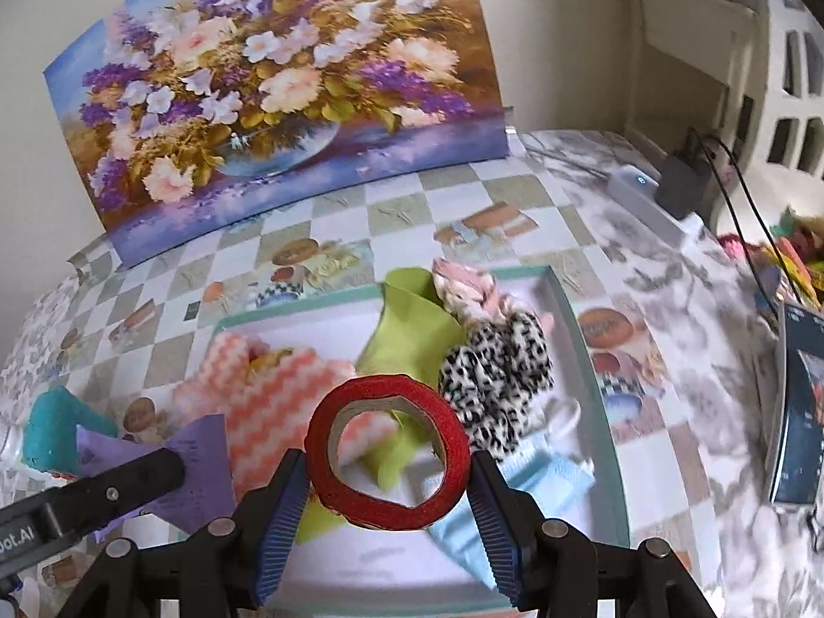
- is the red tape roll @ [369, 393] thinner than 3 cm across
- no
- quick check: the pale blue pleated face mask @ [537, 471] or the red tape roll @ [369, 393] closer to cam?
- the red tape roll
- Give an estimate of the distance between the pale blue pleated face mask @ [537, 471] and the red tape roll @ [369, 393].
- 0.123 m
